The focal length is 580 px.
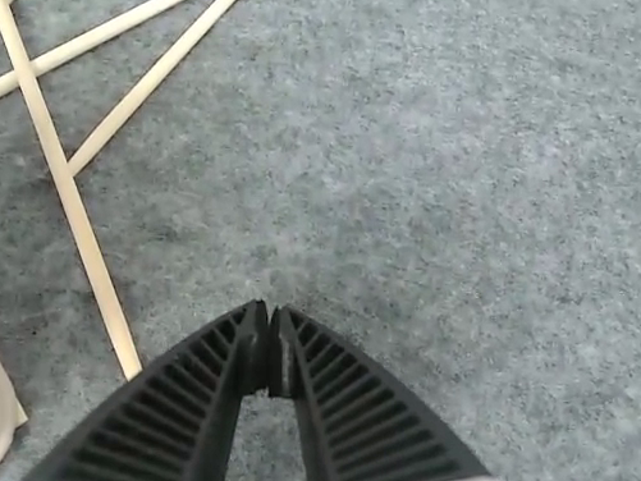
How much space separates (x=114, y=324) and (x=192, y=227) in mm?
40

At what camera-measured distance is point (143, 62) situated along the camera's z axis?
0.216 metres

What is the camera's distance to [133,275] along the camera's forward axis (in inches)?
7.21

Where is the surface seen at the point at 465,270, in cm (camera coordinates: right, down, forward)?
(5.1, 1.1, 20.5)

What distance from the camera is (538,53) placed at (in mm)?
256

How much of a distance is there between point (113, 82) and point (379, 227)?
0.364 feet

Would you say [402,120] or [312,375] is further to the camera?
[402,120]

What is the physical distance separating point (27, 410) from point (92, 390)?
0.057 feet

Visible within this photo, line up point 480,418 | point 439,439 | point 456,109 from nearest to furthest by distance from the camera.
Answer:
point 439,439 → point 480,418 → point 456,109

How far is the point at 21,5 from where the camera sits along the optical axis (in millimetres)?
217

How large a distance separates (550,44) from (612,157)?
0.061m

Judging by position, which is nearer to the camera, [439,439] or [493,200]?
[439,439]

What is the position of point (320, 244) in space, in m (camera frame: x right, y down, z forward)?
(0.000, 0.002, 0.199)

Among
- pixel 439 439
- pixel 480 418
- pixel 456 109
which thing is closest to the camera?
pixel 439 439

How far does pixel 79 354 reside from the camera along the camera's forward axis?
171mm

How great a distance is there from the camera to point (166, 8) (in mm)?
229

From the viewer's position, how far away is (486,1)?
0.265 meters

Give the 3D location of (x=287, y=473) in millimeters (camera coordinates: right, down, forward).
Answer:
(-10, 67, 168)

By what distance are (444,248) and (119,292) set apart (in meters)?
0.111

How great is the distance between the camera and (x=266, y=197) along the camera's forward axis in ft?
0.664

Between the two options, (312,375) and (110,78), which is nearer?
(312,375)

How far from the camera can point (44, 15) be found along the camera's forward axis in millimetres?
217

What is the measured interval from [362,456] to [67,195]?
14.0cm
